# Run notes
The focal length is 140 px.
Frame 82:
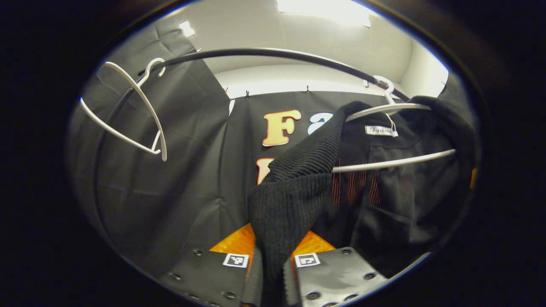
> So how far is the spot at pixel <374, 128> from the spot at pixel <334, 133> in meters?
0.081
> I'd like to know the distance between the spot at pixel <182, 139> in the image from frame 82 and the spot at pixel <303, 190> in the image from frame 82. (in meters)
0.810
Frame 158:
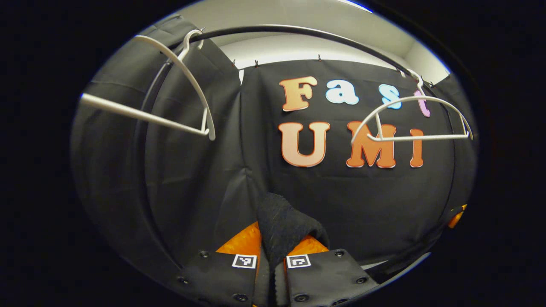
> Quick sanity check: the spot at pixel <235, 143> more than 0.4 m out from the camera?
yes
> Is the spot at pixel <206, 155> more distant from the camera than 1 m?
no
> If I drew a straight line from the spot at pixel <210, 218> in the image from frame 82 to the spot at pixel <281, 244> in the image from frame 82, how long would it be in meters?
0.923
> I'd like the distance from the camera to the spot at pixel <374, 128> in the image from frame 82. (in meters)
0.149
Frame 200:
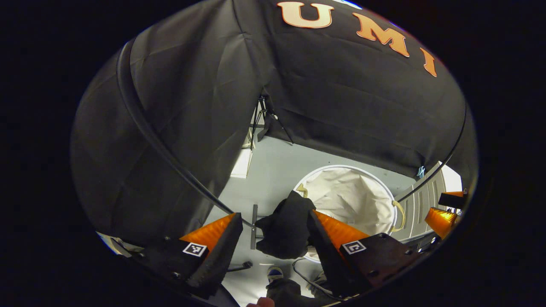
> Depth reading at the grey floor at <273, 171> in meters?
0.839
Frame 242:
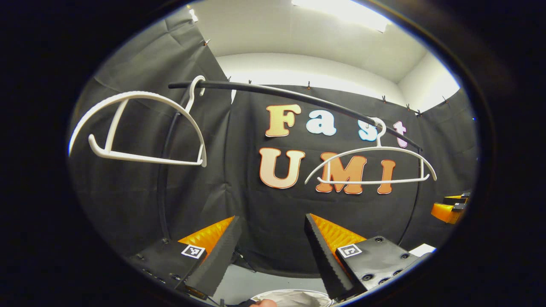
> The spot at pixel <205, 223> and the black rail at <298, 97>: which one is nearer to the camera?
black rail at <298, 97>
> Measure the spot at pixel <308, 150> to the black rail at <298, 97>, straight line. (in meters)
0.760
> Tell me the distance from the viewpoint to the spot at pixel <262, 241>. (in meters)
0.891
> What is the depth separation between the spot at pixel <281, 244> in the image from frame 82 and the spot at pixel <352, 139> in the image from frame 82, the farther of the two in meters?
0.082
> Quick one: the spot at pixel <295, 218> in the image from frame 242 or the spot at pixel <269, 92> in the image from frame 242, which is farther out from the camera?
spot at pixel <295, 218> in the image from frame 242
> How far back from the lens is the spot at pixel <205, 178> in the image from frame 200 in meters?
0.749
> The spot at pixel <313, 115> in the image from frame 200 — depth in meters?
0.877
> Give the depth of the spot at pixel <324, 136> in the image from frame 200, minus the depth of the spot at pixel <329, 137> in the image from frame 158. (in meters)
0.131
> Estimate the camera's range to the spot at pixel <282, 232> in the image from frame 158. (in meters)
0.096
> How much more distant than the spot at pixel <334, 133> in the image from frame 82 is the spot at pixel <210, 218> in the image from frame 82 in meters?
0.641
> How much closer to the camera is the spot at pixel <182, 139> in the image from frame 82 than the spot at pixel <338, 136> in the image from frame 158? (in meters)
0.112
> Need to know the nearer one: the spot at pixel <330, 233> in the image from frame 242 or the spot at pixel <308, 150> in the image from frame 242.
spot at pixel <330, 233> in the image from frame 242
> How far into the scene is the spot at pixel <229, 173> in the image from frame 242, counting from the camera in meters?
1.050
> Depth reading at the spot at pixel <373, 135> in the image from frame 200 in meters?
0.735
